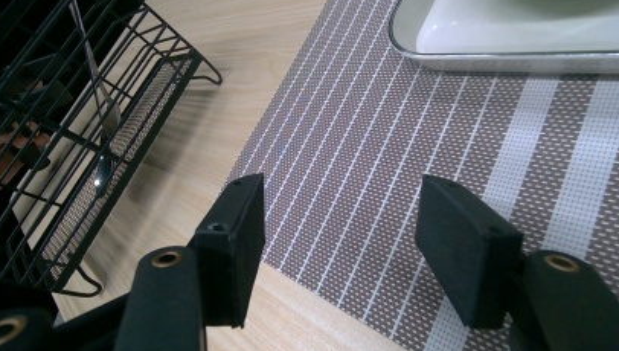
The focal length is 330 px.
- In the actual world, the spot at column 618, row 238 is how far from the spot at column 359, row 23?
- Approx. 17.8 cm
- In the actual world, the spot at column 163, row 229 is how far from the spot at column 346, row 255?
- Approx. 15.2 cm
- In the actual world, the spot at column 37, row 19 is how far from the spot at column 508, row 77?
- Approx. 121.9 cm
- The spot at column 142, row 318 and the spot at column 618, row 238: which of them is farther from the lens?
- The spot at column 618, row 238
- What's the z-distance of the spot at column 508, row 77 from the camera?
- Approx. 14.3 cm
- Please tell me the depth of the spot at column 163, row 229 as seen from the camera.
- Approx. 23.9 cm
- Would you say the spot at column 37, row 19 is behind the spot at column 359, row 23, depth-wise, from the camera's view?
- Yes
